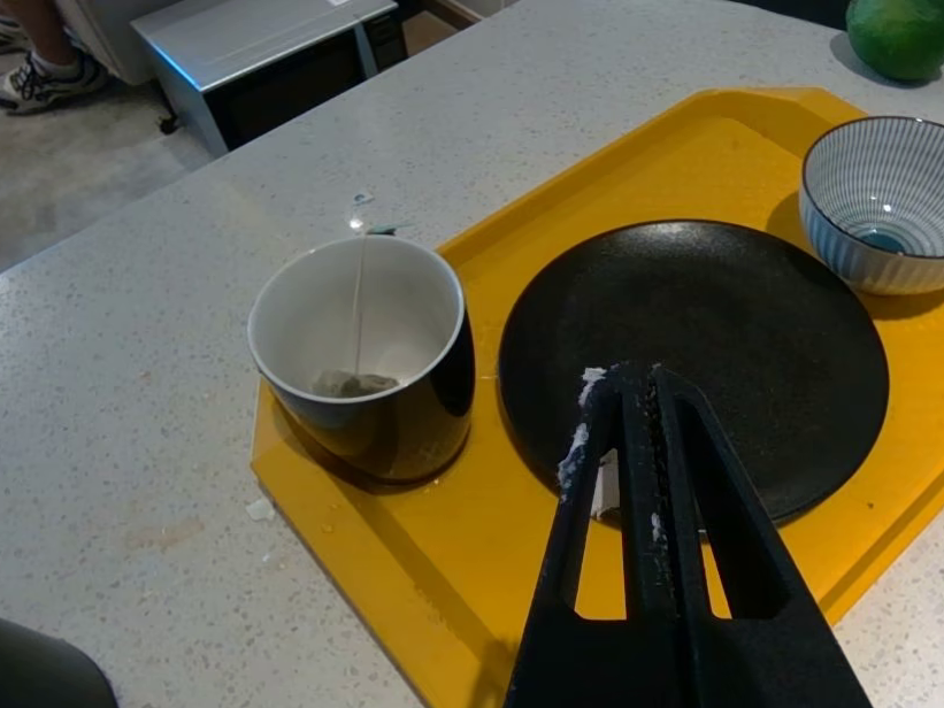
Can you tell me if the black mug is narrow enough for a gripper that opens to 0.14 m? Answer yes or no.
yes
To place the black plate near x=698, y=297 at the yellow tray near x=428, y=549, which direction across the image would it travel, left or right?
left
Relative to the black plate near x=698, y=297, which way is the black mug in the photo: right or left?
left
